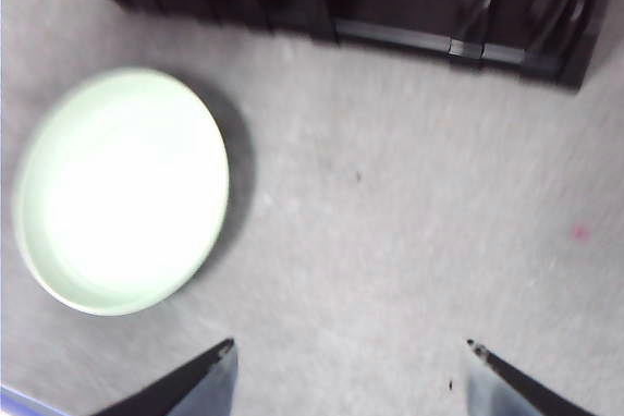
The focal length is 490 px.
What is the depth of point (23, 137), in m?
0.463
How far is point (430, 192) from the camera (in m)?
0.354
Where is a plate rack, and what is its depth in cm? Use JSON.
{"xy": [457, 34], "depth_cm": 34.9}
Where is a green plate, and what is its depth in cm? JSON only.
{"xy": [121, 187], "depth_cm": 42.1}
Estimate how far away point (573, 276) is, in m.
0.323
